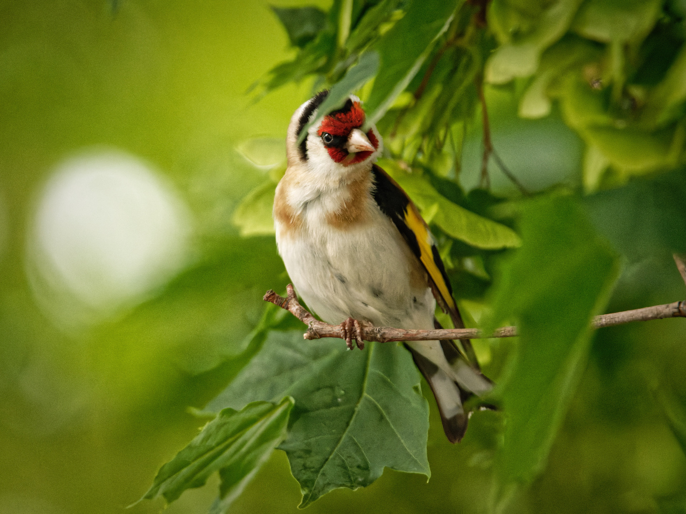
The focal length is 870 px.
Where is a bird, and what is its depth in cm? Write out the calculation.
Position in the image: (368, 249)
Endpoints: (294, 114), (464, 432)
Span in the image = √((464 − 294)² + (432 − 114)²) = 361 px
True span ≈ 11.5 cm
Depth = focal length × true span / span in the image = 870 × 11.5 / 361 = 27.7 cm
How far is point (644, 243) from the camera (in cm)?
17.3
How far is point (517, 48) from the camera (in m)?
0.204
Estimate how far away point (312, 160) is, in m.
0.276
